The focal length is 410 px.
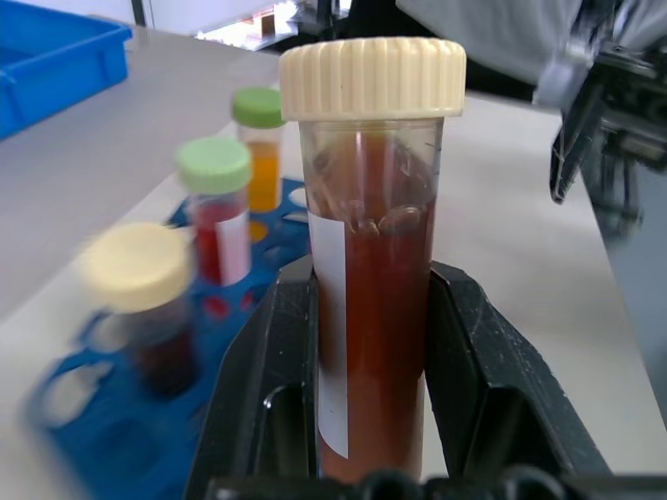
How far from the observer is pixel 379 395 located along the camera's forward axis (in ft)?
0.273

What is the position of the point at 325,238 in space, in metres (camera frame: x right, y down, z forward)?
(-0.001, -0.003, 0.075)

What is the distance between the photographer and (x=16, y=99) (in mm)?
398

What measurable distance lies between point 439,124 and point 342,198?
0.069 ft

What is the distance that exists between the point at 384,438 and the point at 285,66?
0.076 m

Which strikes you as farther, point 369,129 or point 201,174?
point 201,174

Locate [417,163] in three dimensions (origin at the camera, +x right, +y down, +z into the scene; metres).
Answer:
(0.014, -0.015, 0.070)

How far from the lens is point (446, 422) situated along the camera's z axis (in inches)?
2.82

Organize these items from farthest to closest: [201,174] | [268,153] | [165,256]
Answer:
[268,153]
[201,174]
[165,256]

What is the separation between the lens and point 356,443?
90 mm

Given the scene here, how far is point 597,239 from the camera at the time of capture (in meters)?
0.368

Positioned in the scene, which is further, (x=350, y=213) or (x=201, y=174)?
(x=201, y=174)

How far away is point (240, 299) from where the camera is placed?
22.5 centimetres

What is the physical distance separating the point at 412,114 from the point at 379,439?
6.6cm

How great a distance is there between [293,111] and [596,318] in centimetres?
30.9

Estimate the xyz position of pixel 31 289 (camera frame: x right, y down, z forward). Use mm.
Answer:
(-198, 25, 267)

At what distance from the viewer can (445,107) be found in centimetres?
6.7

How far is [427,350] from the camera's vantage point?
0.084 metres

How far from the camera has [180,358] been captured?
0.173 m

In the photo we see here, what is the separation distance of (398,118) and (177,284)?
4.38 inches

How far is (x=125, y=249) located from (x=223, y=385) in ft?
0.334

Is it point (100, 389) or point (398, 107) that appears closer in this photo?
point (398, 107)

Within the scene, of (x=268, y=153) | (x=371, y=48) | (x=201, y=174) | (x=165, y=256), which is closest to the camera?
(x=371, y=48)
